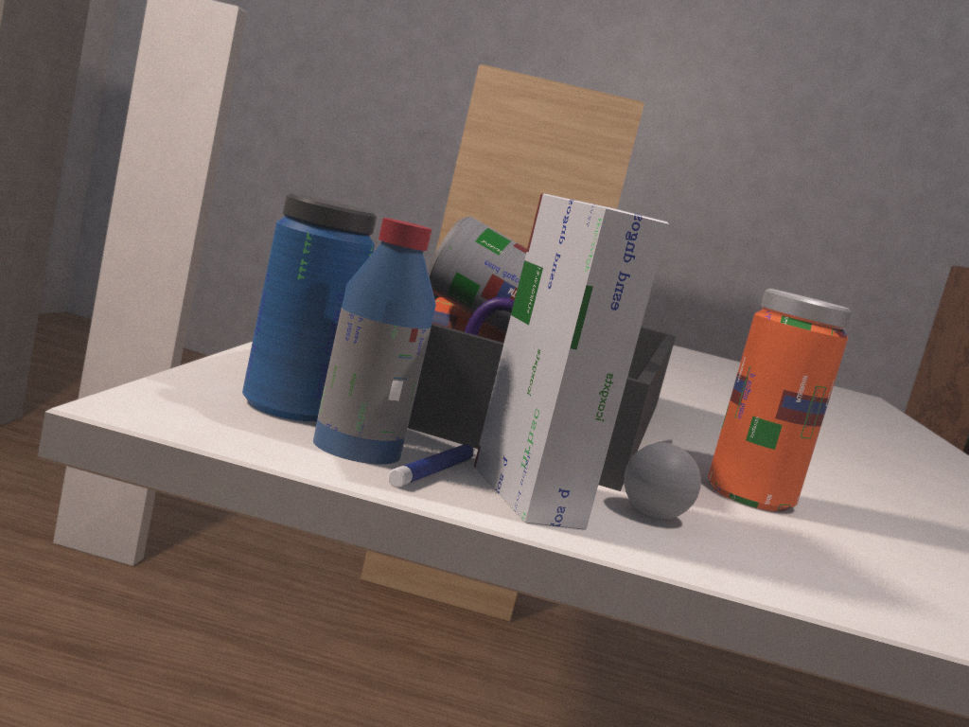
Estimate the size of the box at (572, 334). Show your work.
Real span ≈ 17.8 cm
Edges: (526, 522), (605, 207)
Span in pixels = √((605 - 526)² + (522 - 207)²) = 325 px
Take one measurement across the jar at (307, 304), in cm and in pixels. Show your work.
Real span ≈ 14.2 cm
Edges: (279, 417), (333, 202)
Span in pixels = √((333 - 279)² + (417 - 202)²) = 222 px
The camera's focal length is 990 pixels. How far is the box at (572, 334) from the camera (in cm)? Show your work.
Depth = focal length × real span / span in pixels = 990 × 17.8 / 325 = 54.2 cm
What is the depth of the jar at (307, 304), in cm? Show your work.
Depth = focal length × real span / span in pixels = 990 × 14.2 / 222 = 63.3 cm
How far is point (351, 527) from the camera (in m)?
0.539
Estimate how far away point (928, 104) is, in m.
3.158
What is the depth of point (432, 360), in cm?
68.9
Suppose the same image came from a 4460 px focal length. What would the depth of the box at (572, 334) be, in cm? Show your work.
Depth = focal length × real span / span in pixels = 4460 × 17.8 / 325 = 244.3 cm
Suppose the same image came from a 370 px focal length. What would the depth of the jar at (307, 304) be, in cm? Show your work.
Depth = focal length × real span / span in pixels = 370 × 14.2 / 222 = 23.7 cm
